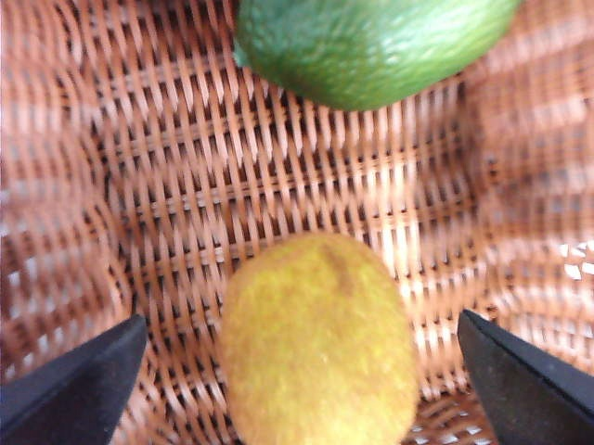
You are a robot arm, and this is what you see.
Input: distance from the green fruit at (371, 47) to the point at (290, 336) in inches? Digits only.
Output: 3.0
Input: Nearer to camera: the point at (79, 369), or the point at (387, 281)?
Output: point at (79, 369)
Input: What's the extra depth of the point at (368, 176) beyond the point at (349, 254) in inches? Digits only.
Output: 1.5
Input: What is the distance between the camera and the yellow-brown fruit at (320, 344) in inches? Digits only.
Output: 4.2
Input: Distance between the yellow-brown fruit at (320, 344) and the point at (387, 281) please
In inches, please. Digits only.
Output: 1.0
Input: distance camera the green fruit at (371, 47)
In inches, please. Digits only.
Output: 4.1
